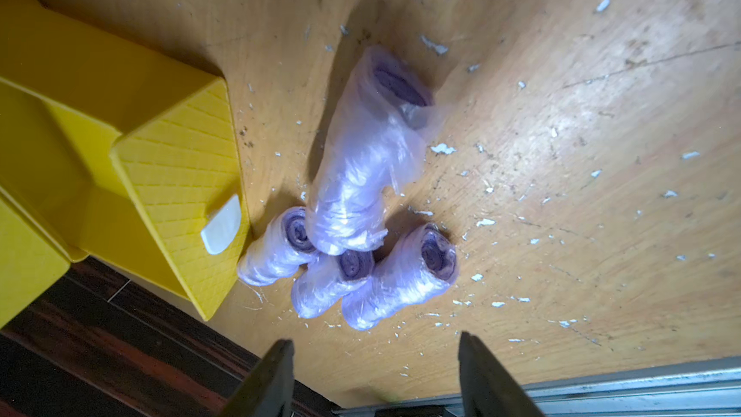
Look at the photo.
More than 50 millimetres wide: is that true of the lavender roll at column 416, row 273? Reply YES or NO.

NO

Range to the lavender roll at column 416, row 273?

158 millimetres

